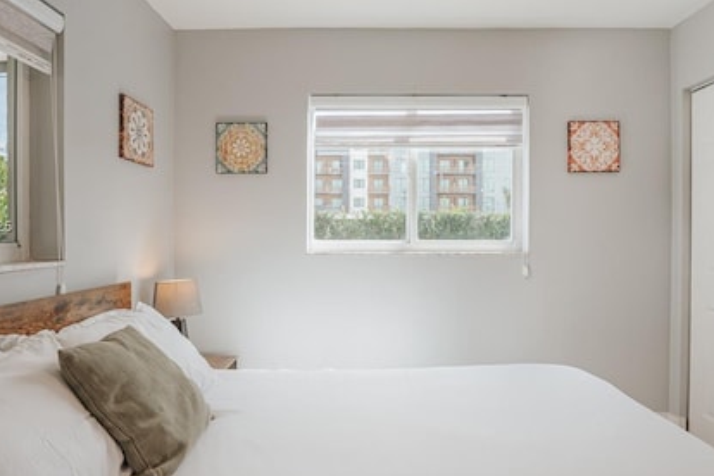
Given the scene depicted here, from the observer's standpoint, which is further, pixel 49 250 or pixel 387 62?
pixel 387 62

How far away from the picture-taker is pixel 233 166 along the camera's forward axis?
303cm

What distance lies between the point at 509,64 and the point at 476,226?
1.04 meters

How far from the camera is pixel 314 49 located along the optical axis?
3006 mm

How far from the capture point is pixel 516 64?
305cm

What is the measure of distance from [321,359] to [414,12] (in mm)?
2152

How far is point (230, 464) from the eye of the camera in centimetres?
127

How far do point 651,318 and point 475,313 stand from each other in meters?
1.10

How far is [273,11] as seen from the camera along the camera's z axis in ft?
9.00

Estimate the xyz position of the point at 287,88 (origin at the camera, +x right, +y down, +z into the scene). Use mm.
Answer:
(-445, -945, 3024)

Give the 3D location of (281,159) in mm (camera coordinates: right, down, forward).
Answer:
(-479, -501, 3041)

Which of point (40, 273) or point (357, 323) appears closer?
point (40, 273)

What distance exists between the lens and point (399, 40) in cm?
301

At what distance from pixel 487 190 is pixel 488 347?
1.01 m

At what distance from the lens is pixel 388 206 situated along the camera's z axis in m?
3.21

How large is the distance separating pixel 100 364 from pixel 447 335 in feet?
7.32

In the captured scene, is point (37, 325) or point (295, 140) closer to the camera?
point (37, 325)

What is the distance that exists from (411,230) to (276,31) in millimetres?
1522

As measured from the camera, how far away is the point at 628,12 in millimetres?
2828

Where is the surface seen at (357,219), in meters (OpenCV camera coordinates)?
(0.00, -0.12, 3.19)

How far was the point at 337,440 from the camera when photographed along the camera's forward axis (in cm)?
143
